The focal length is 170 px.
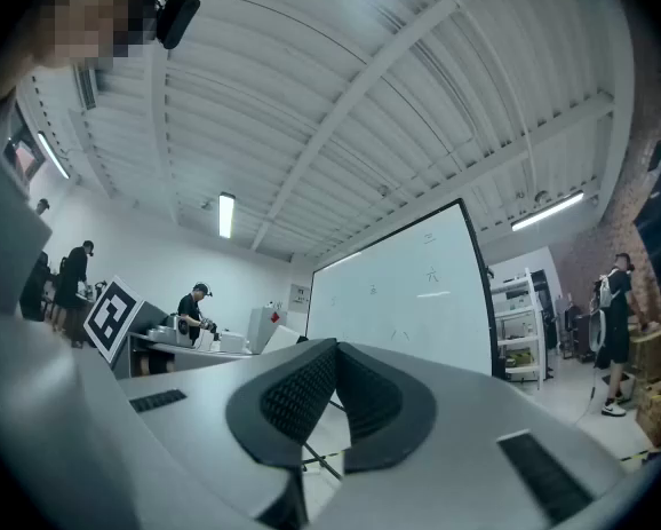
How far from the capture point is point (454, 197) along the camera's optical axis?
1728 mm

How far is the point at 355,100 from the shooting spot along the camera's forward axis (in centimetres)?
97.2

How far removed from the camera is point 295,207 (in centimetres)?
239.9

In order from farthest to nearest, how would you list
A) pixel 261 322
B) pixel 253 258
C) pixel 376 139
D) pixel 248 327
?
pixel 253 258, pixel 248 327, pixel 261 322, pixel 376 139

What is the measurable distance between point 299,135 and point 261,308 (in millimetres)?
2555

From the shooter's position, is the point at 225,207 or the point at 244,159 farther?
the point at 225,207

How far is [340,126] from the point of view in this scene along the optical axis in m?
1.294

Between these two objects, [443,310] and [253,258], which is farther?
[253,258]

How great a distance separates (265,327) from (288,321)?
0.534 meters

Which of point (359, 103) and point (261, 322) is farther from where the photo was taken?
point (261, 322)

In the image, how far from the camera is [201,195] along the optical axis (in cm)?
210.9

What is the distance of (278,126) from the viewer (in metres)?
1.301

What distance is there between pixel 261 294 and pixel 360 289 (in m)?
2.995

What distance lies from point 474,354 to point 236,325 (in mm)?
3502

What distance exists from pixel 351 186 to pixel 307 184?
54.6cm

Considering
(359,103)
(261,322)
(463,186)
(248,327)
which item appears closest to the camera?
(359,103)

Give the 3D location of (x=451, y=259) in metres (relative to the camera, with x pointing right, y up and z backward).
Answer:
(0.431, 0.017, -0.538)

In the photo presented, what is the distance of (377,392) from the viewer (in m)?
0.069

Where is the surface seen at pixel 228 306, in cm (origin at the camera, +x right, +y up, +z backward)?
(-192.3, -78.1, -298.1)

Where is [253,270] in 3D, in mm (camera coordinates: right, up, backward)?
(-1602, -126, -3446)

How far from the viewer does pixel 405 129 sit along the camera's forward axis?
4.106ft

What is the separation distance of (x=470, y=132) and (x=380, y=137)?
921 millimetres

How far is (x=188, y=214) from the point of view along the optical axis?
2.522m
